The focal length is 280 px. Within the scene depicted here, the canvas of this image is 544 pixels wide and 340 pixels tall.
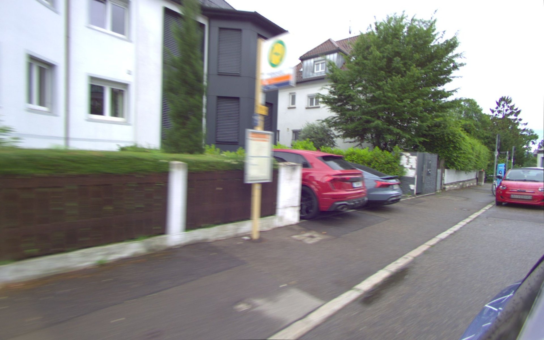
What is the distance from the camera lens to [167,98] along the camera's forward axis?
19.2ft

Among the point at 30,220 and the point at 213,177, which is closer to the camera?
the point at 30,220

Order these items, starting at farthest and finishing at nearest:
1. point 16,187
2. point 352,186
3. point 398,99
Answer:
point 398,99 → point 352,186 → point 16,187

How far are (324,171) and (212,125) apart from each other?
811cm

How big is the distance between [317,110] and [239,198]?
741 inches

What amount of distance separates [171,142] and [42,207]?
2.87 m

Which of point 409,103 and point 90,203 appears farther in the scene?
point 409,103

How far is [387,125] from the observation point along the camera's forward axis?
1392 centimetres

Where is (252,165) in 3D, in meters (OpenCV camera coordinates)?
(-0.27, -0.02, 4.88)

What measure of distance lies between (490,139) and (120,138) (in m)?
48.1

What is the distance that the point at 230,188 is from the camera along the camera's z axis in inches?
195

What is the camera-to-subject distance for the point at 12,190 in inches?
117

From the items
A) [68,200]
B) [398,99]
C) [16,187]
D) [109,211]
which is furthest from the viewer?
[398,99]

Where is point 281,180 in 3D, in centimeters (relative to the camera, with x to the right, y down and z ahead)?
(27, 27, 586)

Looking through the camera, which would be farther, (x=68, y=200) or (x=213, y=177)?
(x=213, y=177)

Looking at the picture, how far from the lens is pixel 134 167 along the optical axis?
3.79 meters

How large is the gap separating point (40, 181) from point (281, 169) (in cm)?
391

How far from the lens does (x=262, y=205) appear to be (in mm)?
5765

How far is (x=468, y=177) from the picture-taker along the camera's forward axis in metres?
19.4

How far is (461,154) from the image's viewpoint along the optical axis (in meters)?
15.7

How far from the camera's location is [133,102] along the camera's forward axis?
11.1 metres

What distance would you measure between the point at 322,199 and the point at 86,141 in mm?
8676

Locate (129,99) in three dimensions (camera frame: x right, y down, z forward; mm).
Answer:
(-5399, -2518, 10937)
